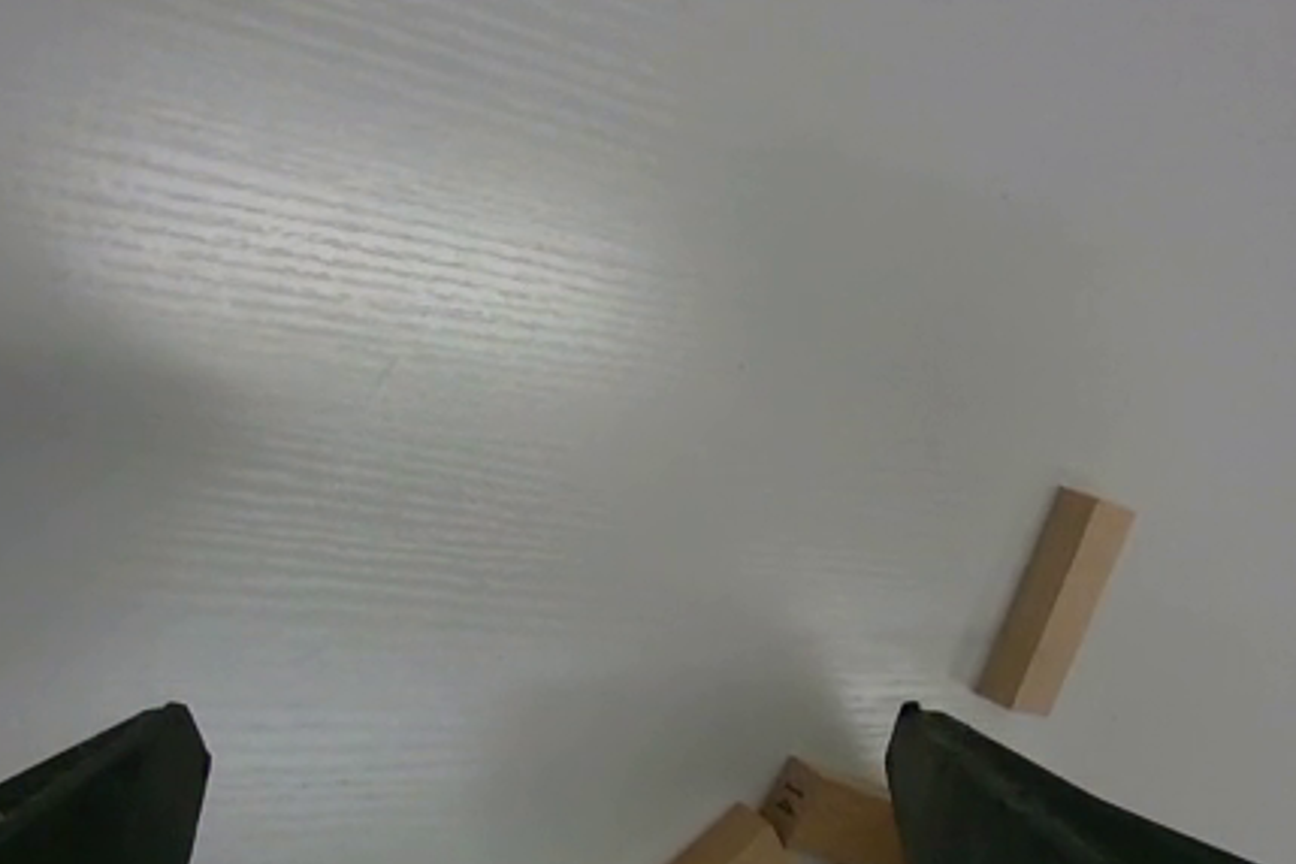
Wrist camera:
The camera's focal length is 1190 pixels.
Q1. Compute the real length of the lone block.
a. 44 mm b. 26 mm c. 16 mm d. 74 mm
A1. d.

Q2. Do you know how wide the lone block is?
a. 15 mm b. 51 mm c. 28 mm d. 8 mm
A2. c.

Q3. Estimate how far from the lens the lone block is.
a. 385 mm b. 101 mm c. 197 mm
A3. a.

